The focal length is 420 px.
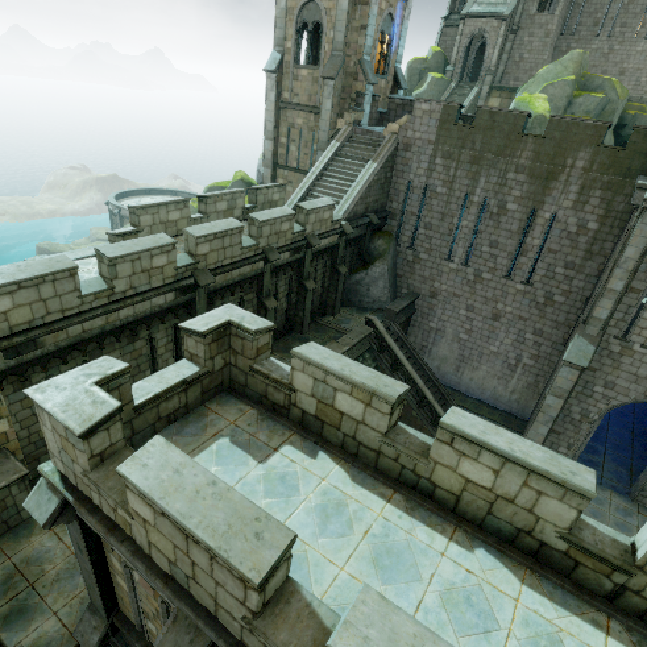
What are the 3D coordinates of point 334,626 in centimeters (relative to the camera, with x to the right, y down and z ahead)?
(11, 317, 421)

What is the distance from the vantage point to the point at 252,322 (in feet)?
26.6

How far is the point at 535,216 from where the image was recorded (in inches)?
822

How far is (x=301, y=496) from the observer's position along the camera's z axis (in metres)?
6.57

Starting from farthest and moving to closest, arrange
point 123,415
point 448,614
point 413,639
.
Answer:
1. point 123,415
2. point 448,614
3. point 413,639

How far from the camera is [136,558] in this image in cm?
527

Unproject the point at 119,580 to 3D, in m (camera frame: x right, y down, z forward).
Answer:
(-3.85, 4.84, 7.51)

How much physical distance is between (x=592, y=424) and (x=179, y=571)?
20.0 m

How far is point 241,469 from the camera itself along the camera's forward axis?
6.89m

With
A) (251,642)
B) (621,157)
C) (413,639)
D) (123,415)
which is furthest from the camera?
(621,157)

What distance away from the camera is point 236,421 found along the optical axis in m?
7.91

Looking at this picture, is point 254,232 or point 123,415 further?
point 254,232

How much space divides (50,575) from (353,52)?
26.8m

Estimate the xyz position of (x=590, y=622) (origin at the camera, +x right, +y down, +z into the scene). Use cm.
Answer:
(351, 394, 540)

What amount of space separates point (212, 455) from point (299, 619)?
340 cm

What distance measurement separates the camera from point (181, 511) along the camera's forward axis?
436cm

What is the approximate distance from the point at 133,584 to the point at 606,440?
24.5 metres

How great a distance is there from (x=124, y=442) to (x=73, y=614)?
19.5 ft

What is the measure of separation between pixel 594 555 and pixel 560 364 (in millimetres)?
14110

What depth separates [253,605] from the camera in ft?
13.5

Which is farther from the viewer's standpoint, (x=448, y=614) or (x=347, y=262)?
(x=347, y=262)

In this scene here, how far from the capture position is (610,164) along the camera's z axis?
61.4 ft

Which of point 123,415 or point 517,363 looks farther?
point 517,363
